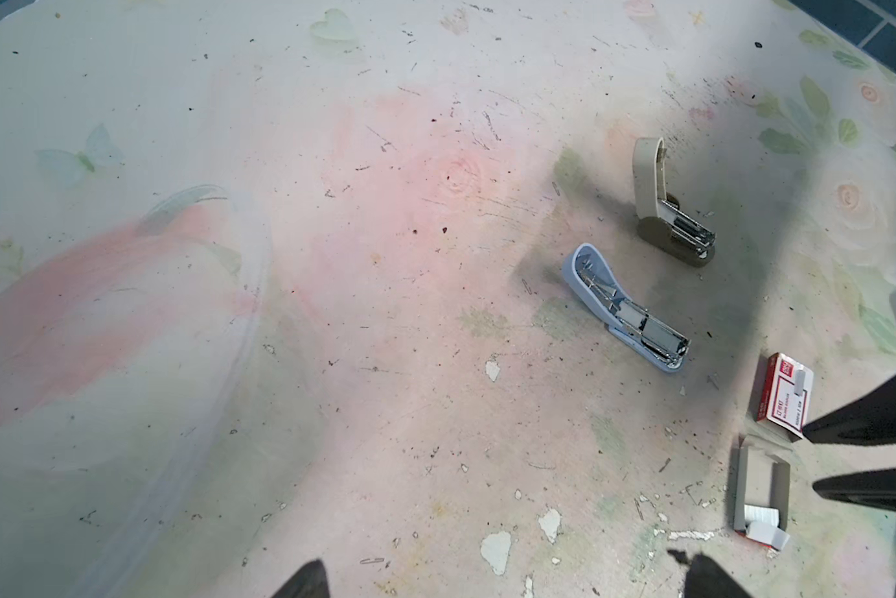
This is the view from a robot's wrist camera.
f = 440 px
Within 2 inches, is the end effector aimed at the beige stapler @ (666, 210)? -> no
Hey, is the blue stapler @ (625, 311) within 5 inches of your fingertips right now? -> no
